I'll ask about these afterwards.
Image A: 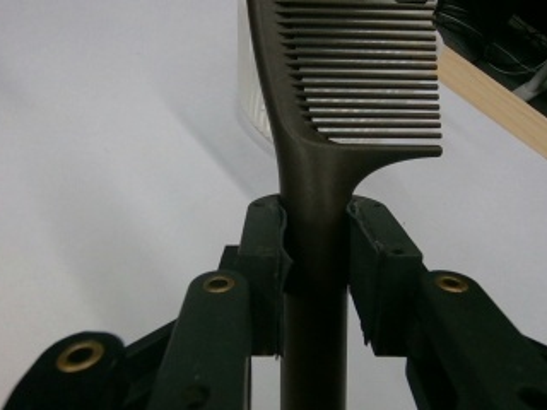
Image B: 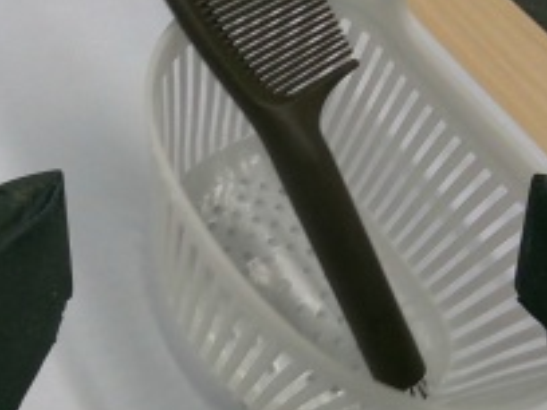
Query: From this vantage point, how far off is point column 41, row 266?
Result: 8.2 centimetres
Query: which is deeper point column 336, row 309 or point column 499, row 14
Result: point column 499, row 14
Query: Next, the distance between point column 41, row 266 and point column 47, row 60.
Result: 20.8 centimetres
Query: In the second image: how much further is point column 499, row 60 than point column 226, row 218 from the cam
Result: 10.1 centimetres
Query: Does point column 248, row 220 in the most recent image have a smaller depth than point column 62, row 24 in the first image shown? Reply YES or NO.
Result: YES
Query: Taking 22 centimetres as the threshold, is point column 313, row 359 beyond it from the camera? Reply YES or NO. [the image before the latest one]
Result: NO
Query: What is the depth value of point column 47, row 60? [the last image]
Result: 26.2 centimetres
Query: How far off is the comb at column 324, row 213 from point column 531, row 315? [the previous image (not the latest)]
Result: 22.7 centimetres
